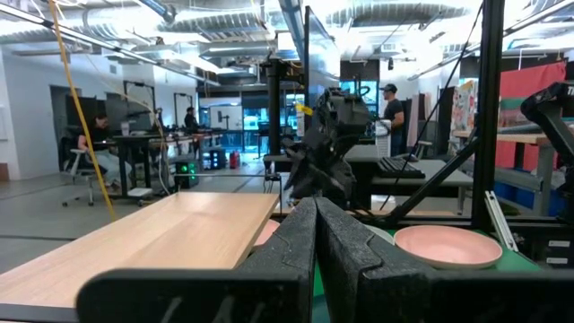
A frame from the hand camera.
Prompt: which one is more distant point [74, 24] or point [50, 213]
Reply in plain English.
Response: Point [74, 24] is further away.

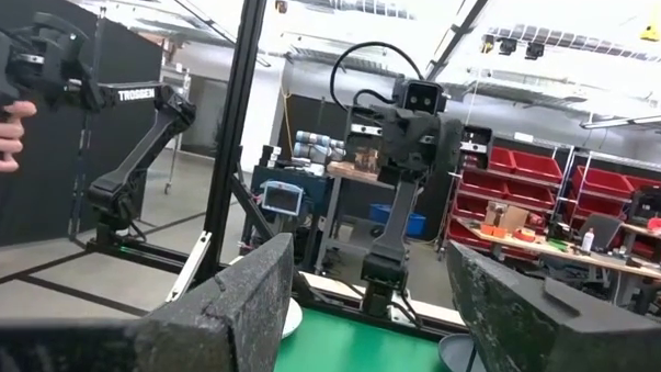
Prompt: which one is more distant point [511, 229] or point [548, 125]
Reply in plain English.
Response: Point [548, 125] is further away.

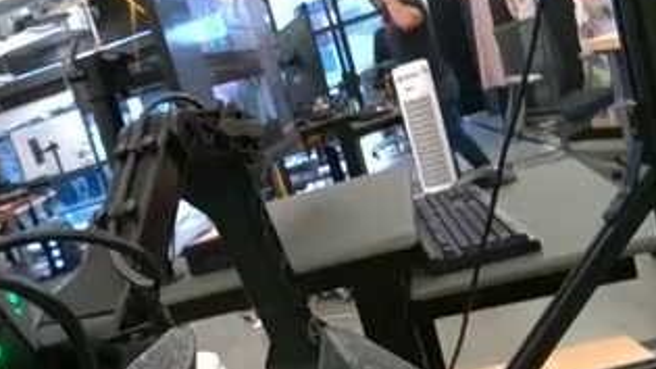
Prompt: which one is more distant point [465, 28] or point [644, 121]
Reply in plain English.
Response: Point [465, 28] is further away.

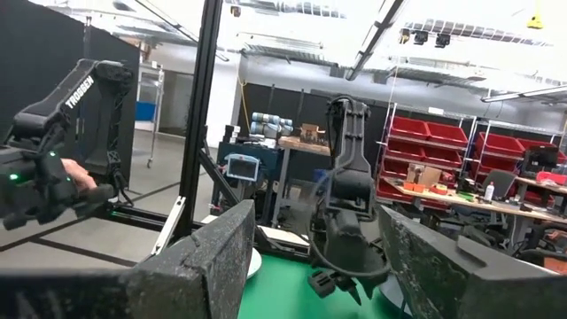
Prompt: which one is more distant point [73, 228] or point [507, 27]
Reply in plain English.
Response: Point [507, 27] is further away.

